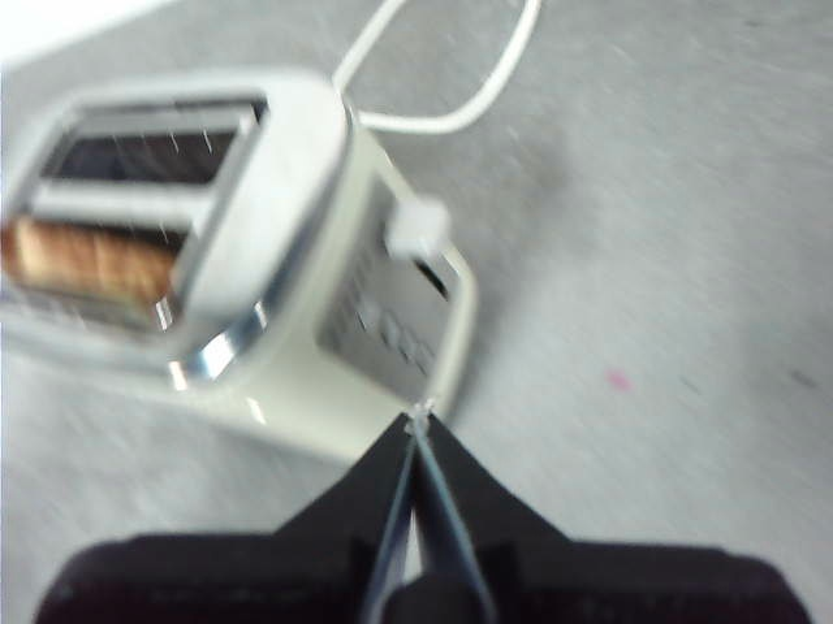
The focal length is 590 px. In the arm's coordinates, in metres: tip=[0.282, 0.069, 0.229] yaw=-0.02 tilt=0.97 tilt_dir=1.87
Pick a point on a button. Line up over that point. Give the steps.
Button: pixel (417, 228)
Spot straight below the gripper: (593, 554)
Error right in the picture ≈ -0.034 m
Error up in the picture ≈ 0.114 m
Picture right, in the arm's axes = (cos(yaw), sin(yaw)) = (cos(-0.02), sin(-0.02)) = (1.000, -0.020)
Picture up, in the arm's axes = (-sin(yaw), cos(yaw)) = (0.020, 1.000)
Move = error right × picture right + error up × picture up = -0.034 × (1.000, -0.020) + 0.114 × (0.020, 1.000) = (-0.032, 0.115) m
Target = tip + move = (0.282, 0.069) + (-0.032, 0.115) = (0.250, 0.184) m
Length of the move = √((-0.032)² + 0.115²) = 0.119 m
Lined up before moving (within 0.02 m)? 0.119 ≥ 0.02, so no
